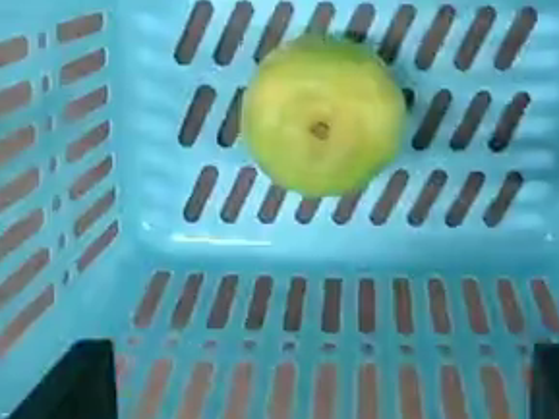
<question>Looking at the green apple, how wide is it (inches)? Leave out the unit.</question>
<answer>2.9</answer>
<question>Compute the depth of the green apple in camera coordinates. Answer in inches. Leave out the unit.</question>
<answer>14.0</answer>
